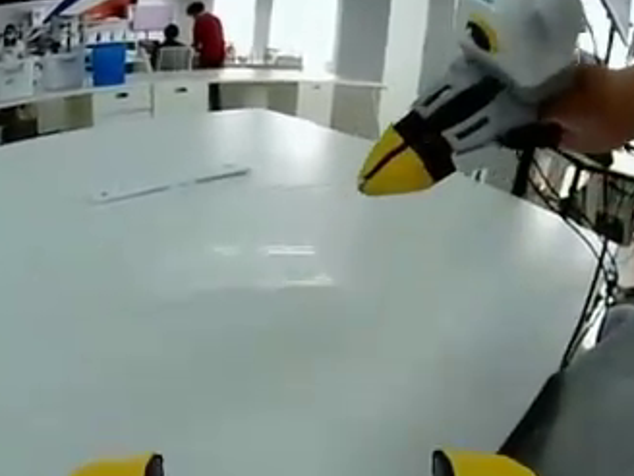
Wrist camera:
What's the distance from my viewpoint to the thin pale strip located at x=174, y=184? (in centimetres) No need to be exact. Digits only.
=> 64
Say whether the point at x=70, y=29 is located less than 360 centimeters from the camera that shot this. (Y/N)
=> N.
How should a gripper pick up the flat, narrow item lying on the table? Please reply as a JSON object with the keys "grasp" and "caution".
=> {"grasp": "Close the fingers across its narrow width, near the middle of its length.", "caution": "Approach slowly, as it lies flat and the fingers could strike the tabletop."}
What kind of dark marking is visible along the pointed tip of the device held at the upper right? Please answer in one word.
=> Line
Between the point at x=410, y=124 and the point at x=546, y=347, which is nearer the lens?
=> point at x=410, y=124
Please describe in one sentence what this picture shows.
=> A hand holds a grey device with a yellow tip over a large white table in a bright workspace, with people and shelves or counters in the background.
